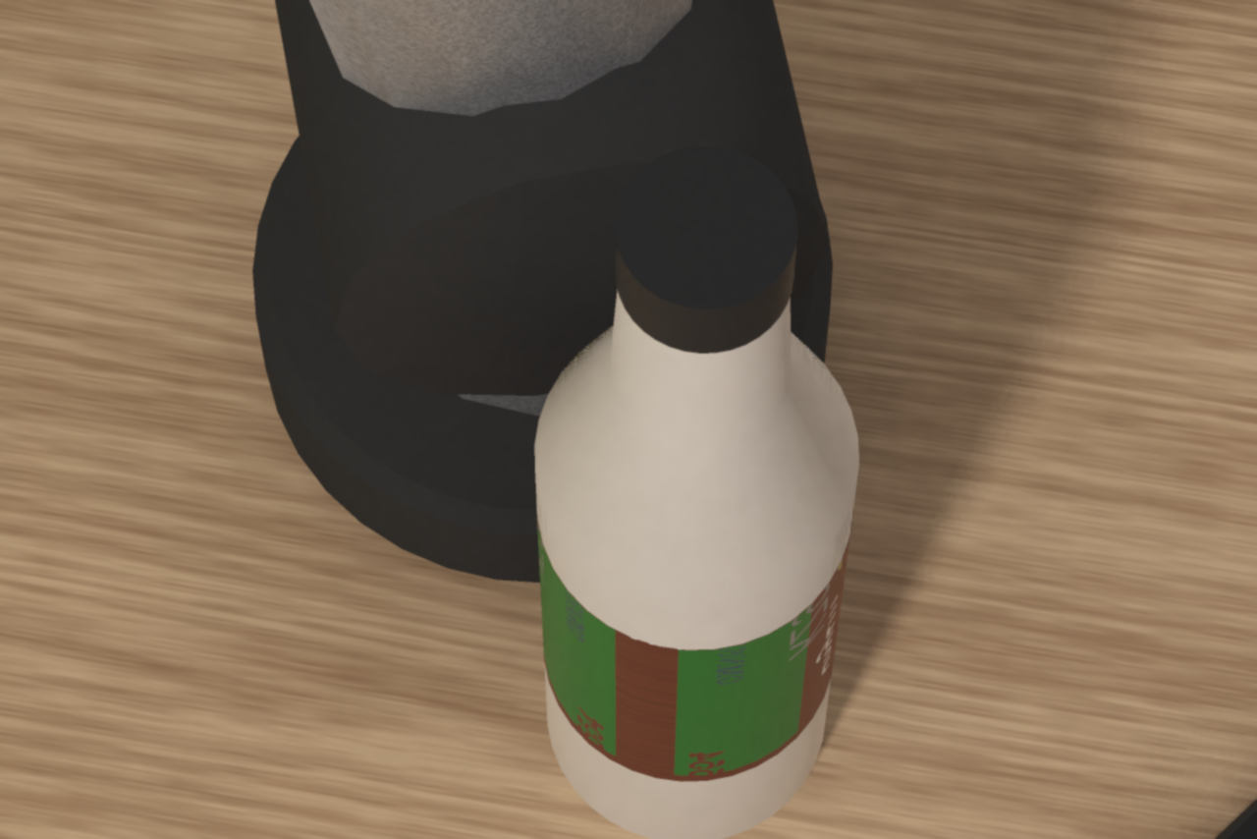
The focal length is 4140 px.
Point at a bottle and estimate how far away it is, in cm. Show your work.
Location: (694, 515)
Opposite edges: (536, 492), (854, 492)
Size in the image = 854 - 536 = 318 px
Physical size ≈ 5.8 cm
Distance from the camera = focal length * physical size / size in the image = 4140 * 5.8 / 318 = 75.5 cm
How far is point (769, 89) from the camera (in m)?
0.779
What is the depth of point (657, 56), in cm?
76.1
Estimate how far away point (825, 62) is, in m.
0.955
